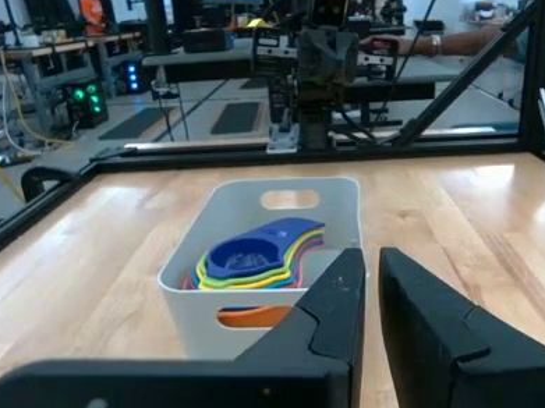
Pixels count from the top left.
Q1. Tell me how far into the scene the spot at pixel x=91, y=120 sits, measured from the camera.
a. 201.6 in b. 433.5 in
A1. a

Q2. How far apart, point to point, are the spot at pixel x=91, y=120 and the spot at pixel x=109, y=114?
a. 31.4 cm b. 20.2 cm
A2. a

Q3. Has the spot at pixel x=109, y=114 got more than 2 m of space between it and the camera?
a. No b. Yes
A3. b

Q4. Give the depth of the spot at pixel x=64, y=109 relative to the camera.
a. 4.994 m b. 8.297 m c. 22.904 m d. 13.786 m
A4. a

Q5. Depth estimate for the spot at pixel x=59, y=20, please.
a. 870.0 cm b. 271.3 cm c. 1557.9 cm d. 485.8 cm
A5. d

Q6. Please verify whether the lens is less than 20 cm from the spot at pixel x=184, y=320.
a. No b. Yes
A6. a

